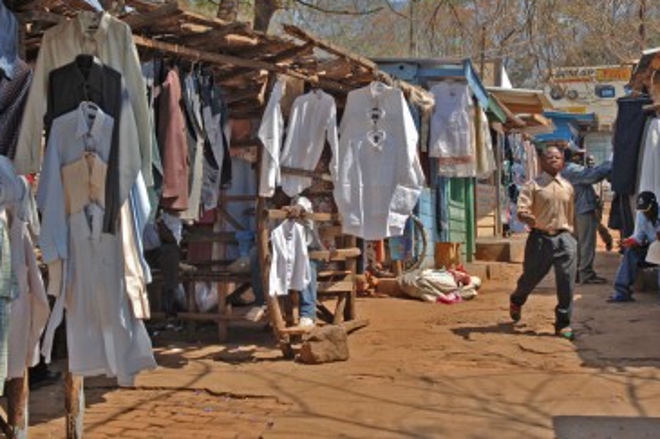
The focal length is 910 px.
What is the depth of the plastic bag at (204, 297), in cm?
877.3
